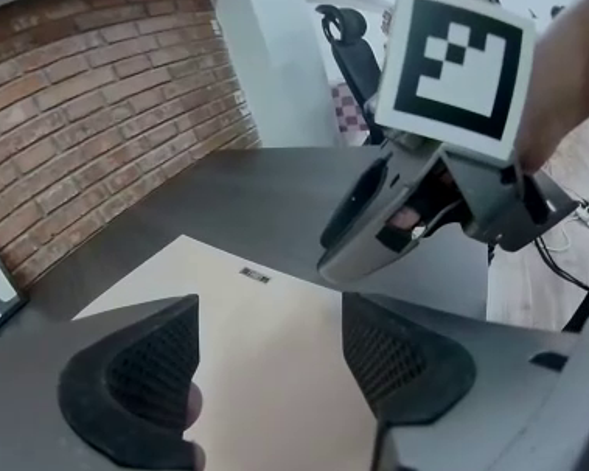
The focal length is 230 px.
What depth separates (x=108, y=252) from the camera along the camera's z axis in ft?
1.439

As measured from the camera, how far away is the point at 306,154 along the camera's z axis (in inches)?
21.84

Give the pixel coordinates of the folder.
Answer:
(263,320)

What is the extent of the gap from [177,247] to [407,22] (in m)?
0.335

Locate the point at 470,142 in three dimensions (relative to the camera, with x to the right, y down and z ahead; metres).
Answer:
(0.074, -0.035, 0.081)

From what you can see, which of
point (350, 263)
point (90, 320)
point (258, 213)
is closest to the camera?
point (90, 320)

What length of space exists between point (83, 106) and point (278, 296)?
682mm

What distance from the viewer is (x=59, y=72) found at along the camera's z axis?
0.321 m

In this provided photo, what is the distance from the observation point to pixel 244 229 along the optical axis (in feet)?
1.282

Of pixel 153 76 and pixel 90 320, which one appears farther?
pixel 153 76

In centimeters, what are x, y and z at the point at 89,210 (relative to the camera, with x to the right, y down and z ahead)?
(-55.6, -4.3, 49.9)

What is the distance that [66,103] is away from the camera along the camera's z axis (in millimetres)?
365

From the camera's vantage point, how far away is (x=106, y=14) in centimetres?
34.1

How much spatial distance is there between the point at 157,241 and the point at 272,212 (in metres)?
0.243

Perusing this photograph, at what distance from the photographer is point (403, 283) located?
24.4cm

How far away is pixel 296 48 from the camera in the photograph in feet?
2.482

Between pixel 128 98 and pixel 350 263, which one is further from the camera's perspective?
pixel 128 98

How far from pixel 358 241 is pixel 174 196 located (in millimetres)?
560
